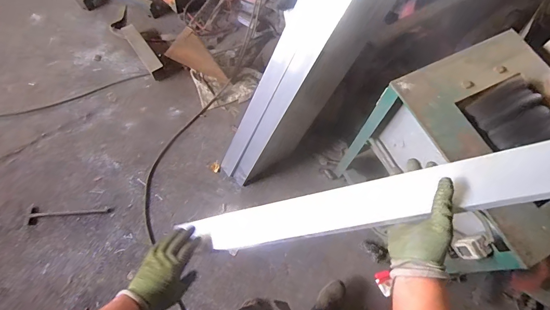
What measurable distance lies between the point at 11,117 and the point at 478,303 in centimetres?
247.7

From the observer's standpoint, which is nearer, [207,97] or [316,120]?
[316,120]

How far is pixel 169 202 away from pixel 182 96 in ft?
1.838

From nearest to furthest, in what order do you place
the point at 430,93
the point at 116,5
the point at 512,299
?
the point at 430,93 → the point at 512,299 → the point at 116,5

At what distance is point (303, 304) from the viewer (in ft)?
4.563

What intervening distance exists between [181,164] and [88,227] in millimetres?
503

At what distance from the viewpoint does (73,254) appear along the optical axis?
1.434 meters

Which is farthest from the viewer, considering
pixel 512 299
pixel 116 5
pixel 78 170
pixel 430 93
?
pixel 116 5

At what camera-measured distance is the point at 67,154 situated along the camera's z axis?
1.611m

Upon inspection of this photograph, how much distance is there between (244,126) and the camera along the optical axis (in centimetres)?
136.7

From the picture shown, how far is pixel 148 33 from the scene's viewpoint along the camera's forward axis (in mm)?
1842

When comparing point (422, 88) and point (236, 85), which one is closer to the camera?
point (422, 88)

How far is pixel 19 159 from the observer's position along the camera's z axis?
1.585 meters

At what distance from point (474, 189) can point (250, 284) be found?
3.636 feet

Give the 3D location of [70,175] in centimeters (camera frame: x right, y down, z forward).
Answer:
(-101.0, 10.2, 157.8)

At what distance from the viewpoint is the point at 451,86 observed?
0.941m

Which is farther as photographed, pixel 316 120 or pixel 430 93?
pixel 316 120

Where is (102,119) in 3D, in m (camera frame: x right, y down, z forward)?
(-0.910, -0.185, 1.682)

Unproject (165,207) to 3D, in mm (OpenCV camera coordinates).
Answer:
(-516, 247, 1504)

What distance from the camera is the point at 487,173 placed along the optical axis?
1.612 feet

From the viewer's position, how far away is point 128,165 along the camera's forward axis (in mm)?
1580

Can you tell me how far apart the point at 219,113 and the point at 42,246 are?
3.319ft

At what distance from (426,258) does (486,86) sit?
2.325 feet
